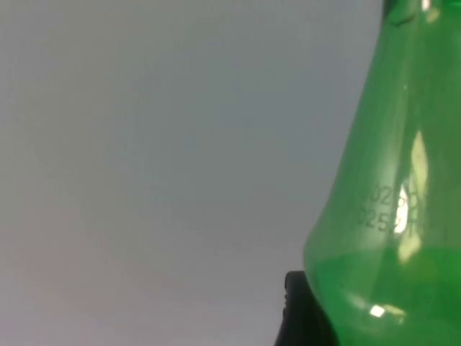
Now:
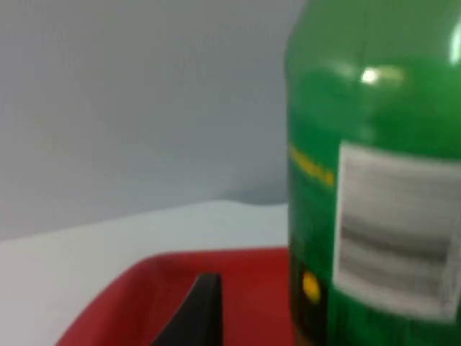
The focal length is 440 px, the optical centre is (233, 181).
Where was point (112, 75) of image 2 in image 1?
[147, 274]
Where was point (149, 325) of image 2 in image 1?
out of view
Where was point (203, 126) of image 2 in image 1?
[230, 315]
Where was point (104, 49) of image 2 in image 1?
[141, 252]
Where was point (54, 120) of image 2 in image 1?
[88, 316]
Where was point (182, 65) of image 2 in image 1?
[213, 262]
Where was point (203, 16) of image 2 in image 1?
[234, 220]
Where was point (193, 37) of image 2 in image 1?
[224, 238]
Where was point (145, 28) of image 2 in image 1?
[181, 233]
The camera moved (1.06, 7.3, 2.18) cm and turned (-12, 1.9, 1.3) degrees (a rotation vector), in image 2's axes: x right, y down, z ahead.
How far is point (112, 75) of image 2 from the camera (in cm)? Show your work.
In image 1: (147, 274)
Lens distortion: small
Corrected for the turn = (147, 274) rotated by (12, -1.9, -1.3) degrees = (135, 183)
Disparity in y = 183 − 75 = 108 px
Pixels from centre = 183 − 181 = 2 px
Depth = (focal length × move down − pixels from centre × move ahead) ÷ disparity = (440 × 7.3 − 2 × 2.18) ÷ 108 = (3212 − 4.36) ÷ 108 = 3207.64 ÷ 108 = 29.7 cm
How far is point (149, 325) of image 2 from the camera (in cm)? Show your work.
In image 1: out of view, so can't triangulate
Estimated depth ≈ 23.6 cm
